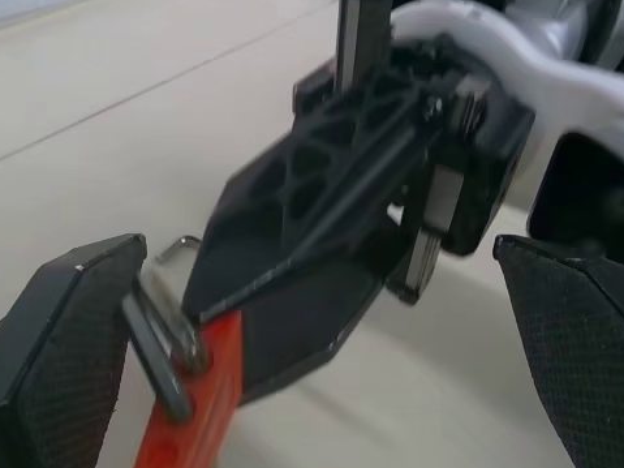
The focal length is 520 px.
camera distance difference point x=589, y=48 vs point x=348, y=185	9 centimetres
